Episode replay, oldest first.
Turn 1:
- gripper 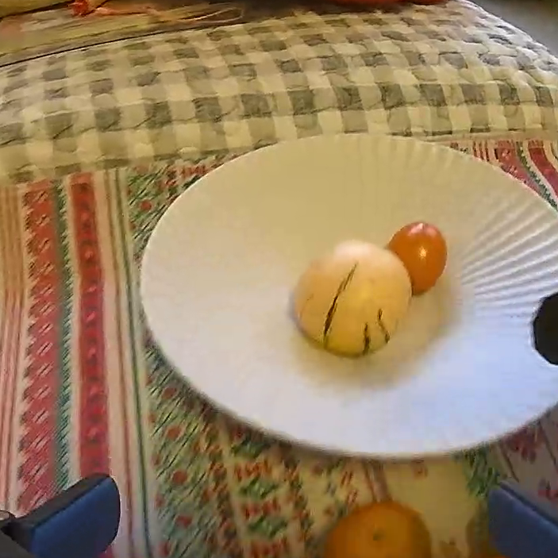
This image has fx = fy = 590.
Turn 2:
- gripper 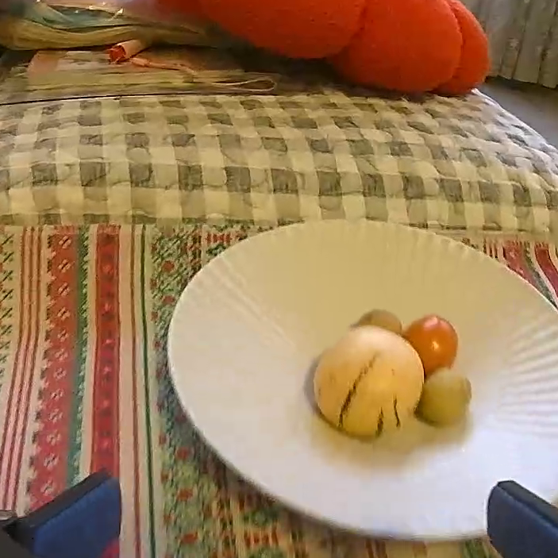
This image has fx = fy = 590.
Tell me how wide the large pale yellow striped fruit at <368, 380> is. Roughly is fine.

A grasp on the large pale yellow striped fruit at <368, 380> requires a jaw opening of about 0.05m.

